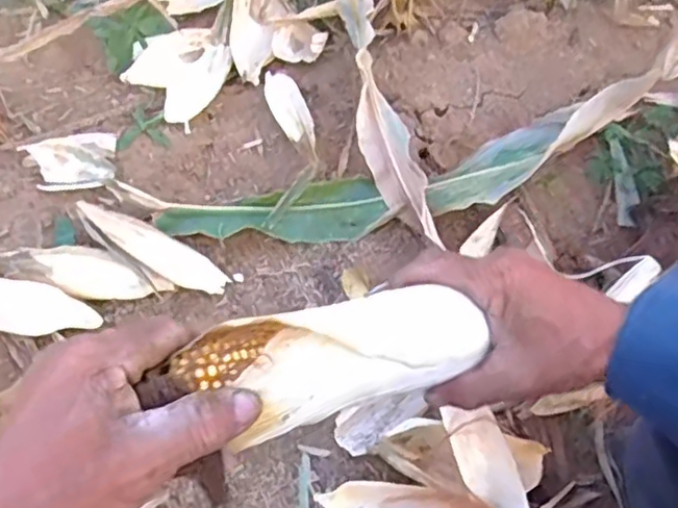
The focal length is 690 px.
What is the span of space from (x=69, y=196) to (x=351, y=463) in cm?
53.3

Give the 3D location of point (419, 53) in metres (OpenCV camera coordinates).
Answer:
(0.127, -0.318, 1.095)

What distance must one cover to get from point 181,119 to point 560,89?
0.57m

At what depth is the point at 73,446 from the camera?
0.28m

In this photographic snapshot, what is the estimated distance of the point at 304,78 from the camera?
1.09 m

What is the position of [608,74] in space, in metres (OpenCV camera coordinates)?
(0.411, -0.274, 1.062)

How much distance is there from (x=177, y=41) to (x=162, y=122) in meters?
0.17

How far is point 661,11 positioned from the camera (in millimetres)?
1124

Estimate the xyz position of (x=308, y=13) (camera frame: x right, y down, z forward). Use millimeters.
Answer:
(-50, -398, 1134)

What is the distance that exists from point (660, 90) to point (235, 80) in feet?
2.12

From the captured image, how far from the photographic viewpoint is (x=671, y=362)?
1.177 feet

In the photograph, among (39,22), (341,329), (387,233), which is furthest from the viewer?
(39,22)

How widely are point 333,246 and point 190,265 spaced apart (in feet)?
0.64

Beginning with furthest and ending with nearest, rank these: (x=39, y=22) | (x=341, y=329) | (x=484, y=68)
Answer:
(x=39, y=22) > (x=484, y=68) > (x=341, y=329)

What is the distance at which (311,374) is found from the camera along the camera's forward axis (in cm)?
34.4

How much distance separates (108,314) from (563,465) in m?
0.59

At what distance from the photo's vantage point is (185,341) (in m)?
0.34

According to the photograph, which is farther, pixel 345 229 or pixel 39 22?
pixel 39 22

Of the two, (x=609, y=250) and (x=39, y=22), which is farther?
(x=39, y=22)

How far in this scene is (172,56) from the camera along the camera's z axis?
43.22 inches

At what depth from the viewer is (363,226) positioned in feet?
3.10

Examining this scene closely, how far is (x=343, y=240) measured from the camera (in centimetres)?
94.8

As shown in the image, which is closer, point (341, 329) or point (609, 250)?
point (341, 329)
